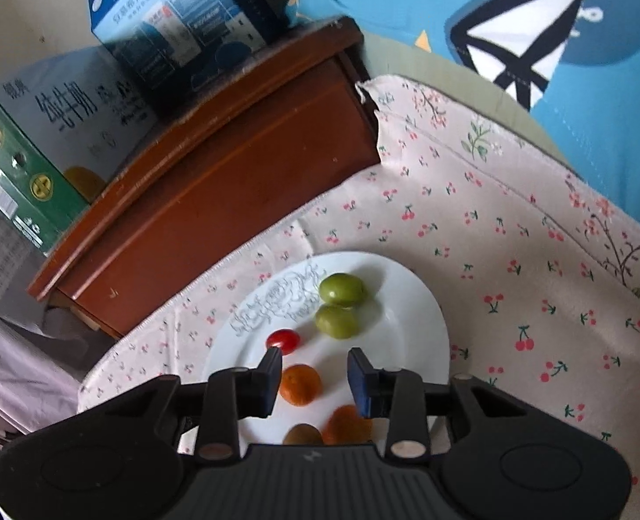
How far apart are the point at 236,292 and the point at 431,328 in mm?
215

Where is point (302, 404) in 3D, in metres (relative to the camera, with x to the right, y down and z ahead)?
(-0.011, 0.098, 0.207)

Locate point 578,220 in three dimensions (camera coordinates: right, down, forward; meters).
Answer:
(0.136, -0.023, 0.131)

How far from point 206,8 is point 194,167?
0.915 ft

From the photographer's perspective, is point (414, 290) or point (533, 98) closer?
point (533, 98)

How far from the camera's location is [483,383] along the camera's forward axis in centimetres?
7.9

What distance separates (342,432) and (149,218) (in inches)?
11.32

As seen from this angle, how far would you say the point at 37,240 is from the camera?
10.87 inches

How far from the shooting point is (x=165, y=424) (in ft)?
0.210

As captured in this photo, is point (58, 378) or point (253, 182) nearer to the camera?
point (253, 182)

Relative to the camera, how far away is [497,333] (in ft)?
0.608

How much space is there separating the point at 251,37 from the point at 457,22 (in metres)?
0.367

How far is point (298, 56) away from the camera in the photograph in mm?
256

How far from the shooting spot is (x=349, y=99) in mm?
309

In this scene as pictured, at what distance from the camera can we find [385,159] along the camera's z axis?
33.7 centimetres

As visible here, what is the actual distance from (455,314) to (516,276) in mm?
53

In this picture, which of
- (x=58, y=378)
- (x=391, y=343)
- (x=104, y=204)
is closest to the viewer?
(x=391, y=343)

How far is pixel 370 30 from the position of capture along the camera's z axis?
0.745ft

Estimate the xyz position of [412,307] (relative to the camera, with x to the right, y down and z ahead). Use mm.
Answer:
(64, 32, 217)

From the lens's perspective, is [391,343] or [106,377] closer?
[391,343]

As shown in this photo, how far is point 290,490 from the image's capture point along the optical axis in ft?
0.145

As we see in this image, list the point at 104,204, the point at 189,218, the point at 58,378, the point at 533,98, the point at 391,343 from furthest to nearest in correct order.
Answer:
the point at 58,378 > the point at 189,218 > the point at 104,204 > the point at 391,343 > the point at 533,98

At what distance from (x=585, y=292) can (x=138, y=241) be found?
1.350 feet
